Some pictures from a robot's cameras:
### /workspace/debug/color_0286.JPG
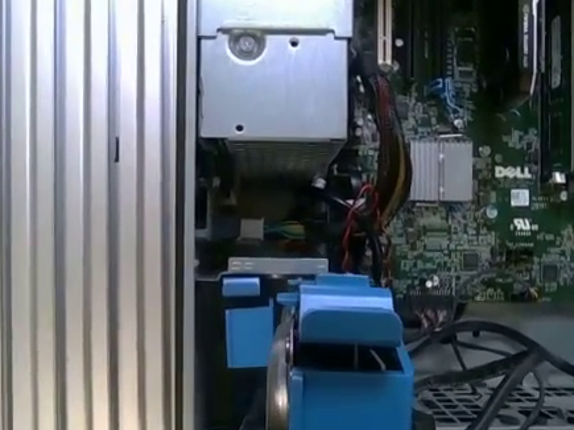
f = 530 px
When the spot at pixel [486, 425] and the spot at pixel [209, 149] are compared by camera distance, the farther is the spot at pixel [486, 425].
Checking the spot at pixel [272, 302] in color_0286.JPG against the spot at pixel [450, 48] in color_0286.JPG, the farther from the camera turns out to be the spot at pixel [450, 48] in color_0286.JPG.
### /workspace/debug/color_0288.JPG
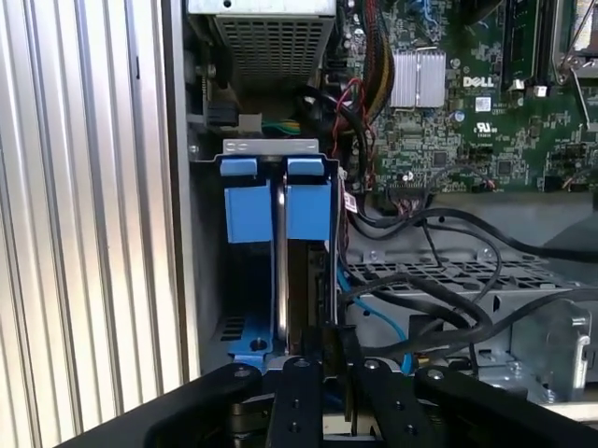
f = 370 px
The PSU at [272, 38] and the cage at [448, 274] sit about 8 inches from each other.
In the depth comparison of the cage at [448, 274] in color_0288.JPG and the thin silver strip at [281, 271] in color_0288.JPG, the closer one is the thin silver strip.
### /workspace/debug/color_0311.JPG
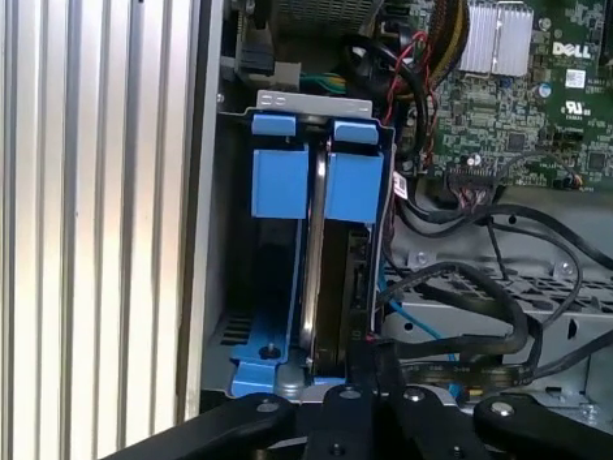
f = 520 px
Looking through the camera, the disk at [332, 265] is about 8 inches away.
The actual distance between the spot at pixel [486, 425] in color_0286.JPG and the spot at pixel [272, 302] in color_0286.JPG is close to 6 inches.
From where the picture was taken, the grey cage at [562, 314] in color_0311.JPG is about 11 inches away.
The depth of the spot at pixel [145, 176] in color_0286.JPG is 15 inches.
